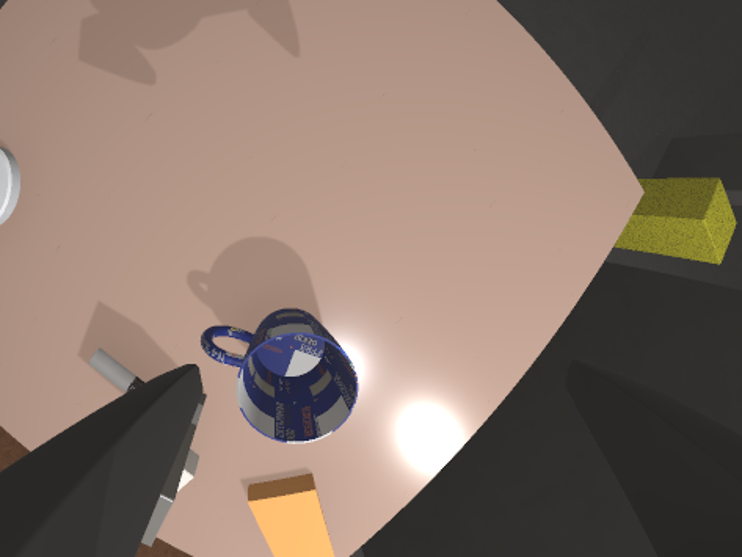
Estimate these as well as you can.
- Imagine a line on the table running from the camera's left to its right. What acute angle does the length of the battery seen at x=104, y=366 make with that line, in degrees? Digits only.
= 41
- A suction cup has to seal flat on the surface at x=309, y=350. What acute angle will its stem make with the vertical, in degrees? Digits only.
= 0
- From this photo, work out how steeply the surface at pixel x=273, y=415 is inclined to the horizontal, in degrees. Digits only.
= 86
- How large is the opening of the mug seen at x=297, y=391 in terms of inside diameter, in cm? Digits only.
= 8.6
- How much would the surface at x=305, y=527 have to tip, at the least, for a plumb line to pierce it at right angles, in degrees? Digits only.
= 11
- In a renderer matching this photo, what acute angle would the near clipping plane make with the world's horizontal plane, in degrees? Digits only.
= 16
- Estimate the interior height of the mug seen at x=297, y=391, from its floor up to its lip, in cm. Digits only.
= 11.1
